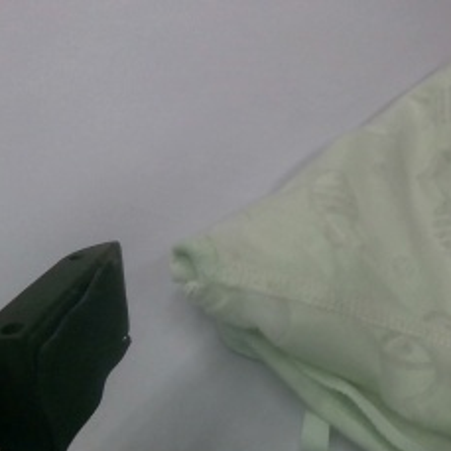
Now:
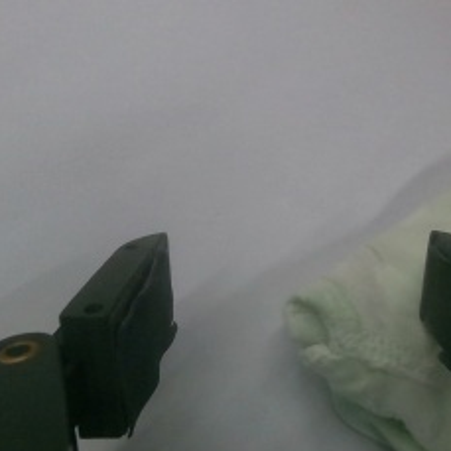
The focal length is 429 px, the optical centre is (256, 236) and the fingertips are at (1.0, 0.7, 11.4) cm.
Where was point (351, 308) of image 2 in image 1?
[212, 247]
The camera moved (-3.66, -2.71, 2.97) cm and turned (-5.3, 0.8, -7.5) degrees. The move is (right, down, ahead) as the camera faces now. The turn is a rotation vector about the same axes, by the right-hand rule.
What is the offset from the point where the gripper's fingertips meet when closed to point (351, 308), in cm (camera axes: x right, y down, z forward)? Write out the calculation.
In image 1: (212, 247)
Lens distortion: small
Corrected for the turn = (212, 247) rotated by (5.3, -0.8, 7.5) degrees = (207, 201)
Shift in x = 207 - 351 = -144 px
Pixels from centre = 207 - 256 = -49 px
Depth = (focal length * move right - pixels from centre * move ahead) / shift = (429 * (-3.66) - (-49) * 2.97) / (-144) = (-1570.14 - (-145.53)) / (-144) = -1424.61 / (-144) = 9.9 cm
Right of the camera = (x - centre x) * depth / focal length = (351 - 256) * 9.9 / 429 = 2.2 cm
Down from the camera = (y - centre y) * depth / focal length = (308 - 236) * 9.9 / 429 = 1.7 cm
From the fingertips = (right, down, depth) - fingertips = (2.2, 1.7, 9.9) - (1.0, 0.7, 11.4) = (1.2, 1.0, -1.5) cm
Is that point where the fingertips would close? yes
